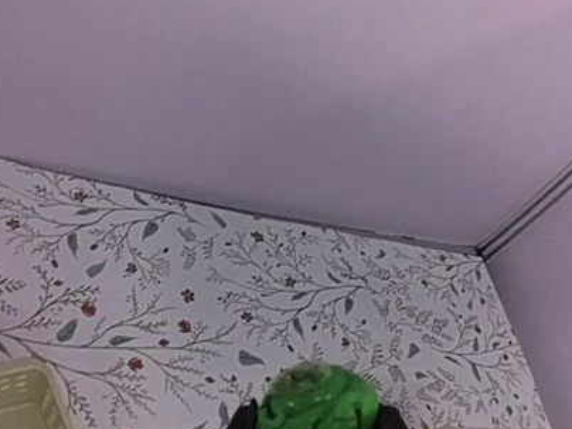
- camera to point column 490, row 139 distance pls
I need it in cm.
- ~66.8 cm.
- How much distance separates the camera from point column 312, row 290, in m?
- ~0.636 m.
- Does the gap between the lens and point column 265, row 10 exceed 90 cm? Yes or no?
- No.
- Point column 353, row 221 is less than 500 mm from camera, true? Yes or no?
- No.
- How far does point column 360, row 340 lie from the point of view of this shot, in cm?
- ~62.1 cm.
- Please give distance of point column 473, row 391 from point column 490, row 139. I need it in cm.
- ~38.1 cm.
